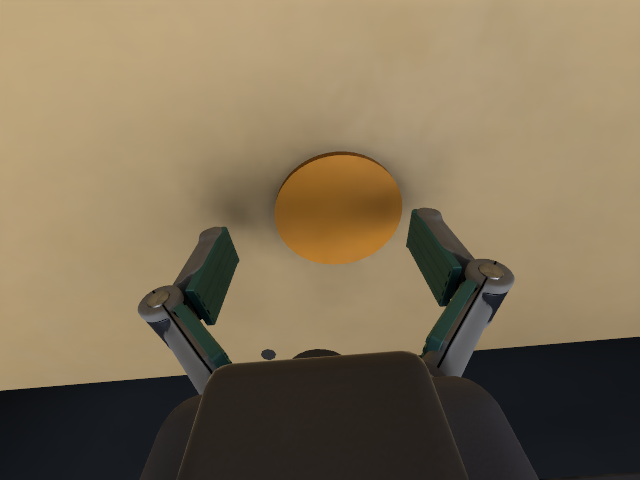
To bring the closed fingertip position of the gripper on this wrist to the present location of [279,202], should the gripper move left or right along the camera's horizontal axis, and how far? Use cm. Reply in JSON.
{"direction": "left", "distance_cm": 2.4}

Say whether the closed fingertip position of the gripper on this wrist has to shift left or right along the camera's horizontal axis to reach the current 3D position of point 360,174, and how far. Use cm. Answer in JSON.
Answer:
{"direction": "right", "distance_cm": 2.3}

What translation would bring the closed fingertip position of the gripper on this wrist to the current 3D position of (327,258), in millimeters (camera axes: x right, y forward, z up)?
(5, 40, -16)

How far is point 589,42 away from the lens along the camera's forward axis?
0.111 m

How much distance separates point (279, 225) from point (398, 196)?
75 mm

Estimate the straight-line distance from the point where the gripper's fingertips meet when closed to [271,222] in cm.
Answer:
4.3

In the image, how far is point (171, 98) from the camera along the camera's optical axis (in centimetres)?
11.7

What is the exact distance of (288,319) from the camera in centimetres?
22.9

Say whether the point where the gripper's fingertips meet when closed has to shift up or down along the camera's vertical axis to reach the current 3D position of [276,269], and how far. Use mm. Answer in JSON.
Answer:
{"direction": "down", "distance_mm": 25}

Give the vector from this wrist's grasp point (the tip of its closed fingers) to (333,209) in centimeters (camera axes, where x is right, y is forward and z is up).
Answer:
(0.8, 1.5, 1.6)

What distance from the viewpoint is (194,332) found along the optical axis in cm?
8.1

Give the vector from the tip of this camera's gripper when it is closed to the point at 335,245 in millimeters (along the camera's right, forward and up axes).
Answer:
(11, 33, -6)

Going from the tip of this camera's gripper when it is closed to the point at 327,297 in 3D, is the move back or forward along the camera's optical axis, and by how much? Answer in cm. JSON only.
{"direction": "forward", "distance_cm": 7.6}

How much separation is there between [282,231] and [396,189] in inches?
2.95

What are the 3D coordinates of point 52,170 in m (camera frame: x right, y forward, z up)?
(-0.148, 0.136, 0.038)

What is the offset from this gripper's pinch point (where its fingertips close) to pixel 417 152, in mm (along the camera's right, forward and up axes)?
(54, 2, 46)

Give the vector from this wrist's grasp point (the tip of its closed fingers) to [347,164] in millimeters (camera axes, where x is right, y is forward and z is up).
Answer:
(15, -2, 39)

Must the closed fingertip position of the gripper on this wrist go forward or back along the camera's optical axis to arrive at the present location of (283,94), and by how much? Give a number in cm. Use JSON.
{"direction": "back", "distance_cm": 1.8}

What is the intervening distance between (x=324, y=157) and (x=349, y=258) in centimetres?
7.6

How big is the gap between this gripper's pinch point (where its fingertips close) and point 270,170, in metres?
0.047
